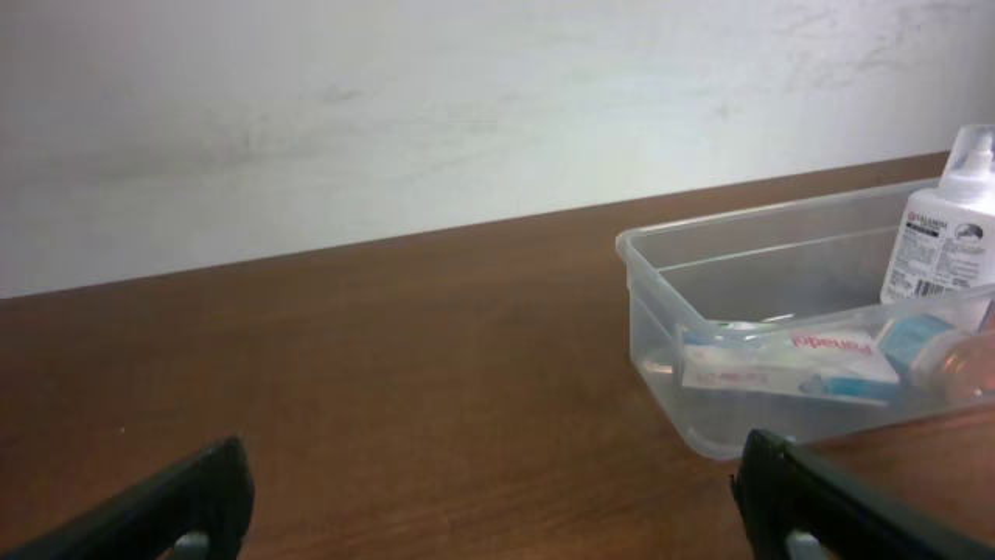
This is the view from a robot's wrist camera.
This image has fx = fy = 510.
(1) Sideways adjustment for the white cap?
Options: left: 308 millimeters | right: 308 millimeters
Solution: right: 308 millimeters
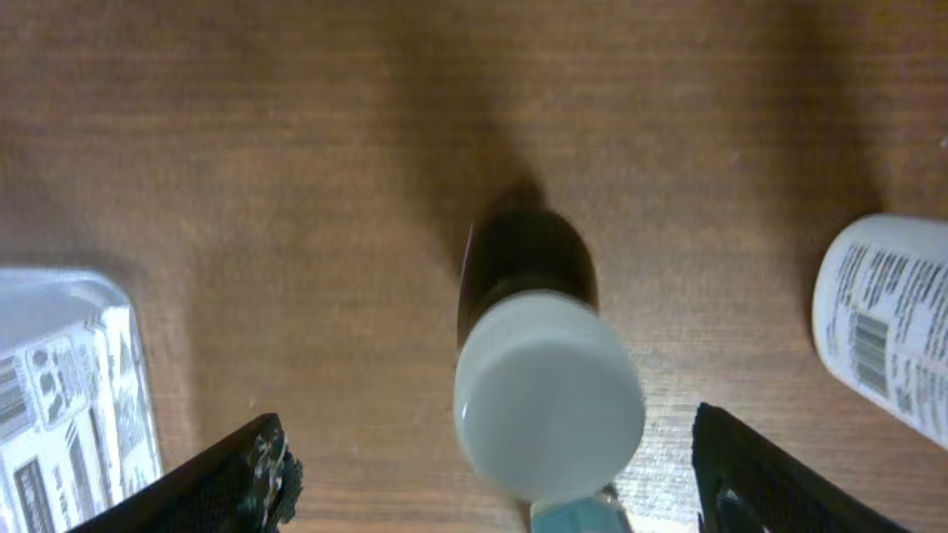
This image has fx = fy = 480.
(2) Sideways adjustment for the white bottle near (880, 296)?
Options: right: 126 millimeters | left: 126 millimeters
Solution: right: 126 millimeters
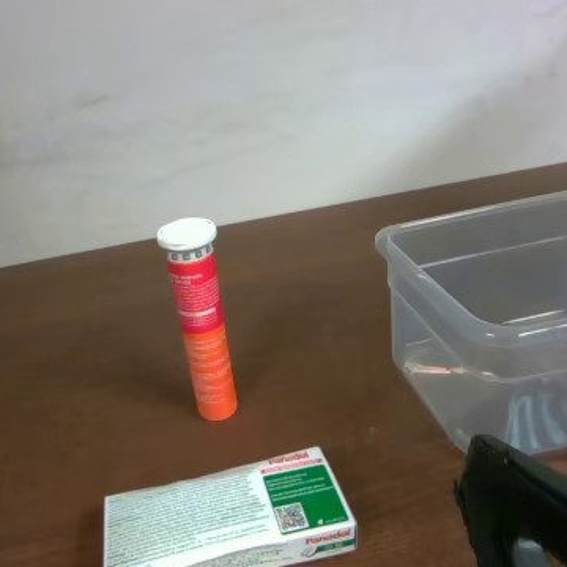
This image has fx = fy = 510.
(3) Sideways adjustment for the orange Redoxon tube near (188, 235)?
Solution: Left: 17 millimeters
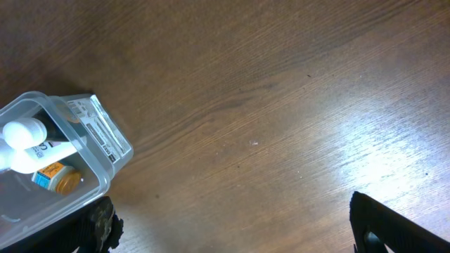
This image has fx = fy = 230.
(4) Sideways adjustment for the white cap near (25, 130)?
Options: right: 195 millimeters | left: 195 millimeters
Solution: left: 195 millimeters
